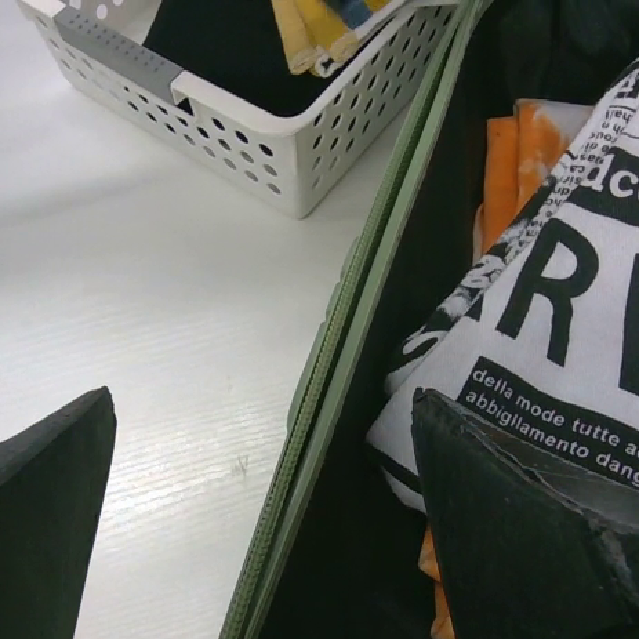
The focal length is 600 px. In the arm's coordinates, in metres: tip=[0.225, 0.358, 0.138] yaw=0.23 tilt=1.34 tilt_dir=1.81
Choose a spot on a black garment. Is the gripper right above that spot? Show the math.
Black garment: at (215, 35)
Where the gripper would land: (284, 497)
Offset right in the picture ≈ -0.033 m
Offset up in the picture ≈ 0.250 m
Picture right, in the arm's axes = (cos(yaw), sin(yaw)) = (cos(0.23), sin(0.23)) = (0.974, 0.228)
Picture up, in the arm's axes = (-sin(yaw), cos(yaw)) = (-0.228, 0.974)
Move = offset right × picture right + offset up × picture up = -0.033 × (0.974, 0.228) + 0.250 × (-0.228, 0.974) = (-0.089, 0.236) m
New position = tip + move = (0.225, 0.358) + (-0.089, 0.236) = (0.136, 0.594) m
Length of the move = √((-0.089)² + 0.236²) = 0.252 m
Lined up (within 0.02 m)? 0.252 ≥ 0.02, so no
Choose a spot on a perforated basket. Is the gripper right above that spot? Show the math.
Perforated basket: at (284, 158)
Where the gripper would land: (284, 497)
Offset right in the picture ≈ 0.005 m
Offset up in the picture ≈ 0.137 m
Picture right, in the arm's axes = (cos(yaw), sin(yaw)) = (cos(0.23), sin(0.23)) = (0.974, 0.228)
Picture up, in the arm's axes = (-sin(yaw), cos(yaw)) = (-0.228, 0.974)
Move = offset right × picture right + offset up × picture up = 0.005 × (0.974, 0.228) + 0.137 × (-0.228, 0.974) = (-0.026, 0.135) m
New position = tip + move = (0.225, 0.358) + (-0.026, 0.135) = (0.199, 0.493) m
Length of the move = √((-0.026)² + 0.135²) = 0.137 m
Lined up (within 0.02 m)? 0.137 ≥ 0.02, so no
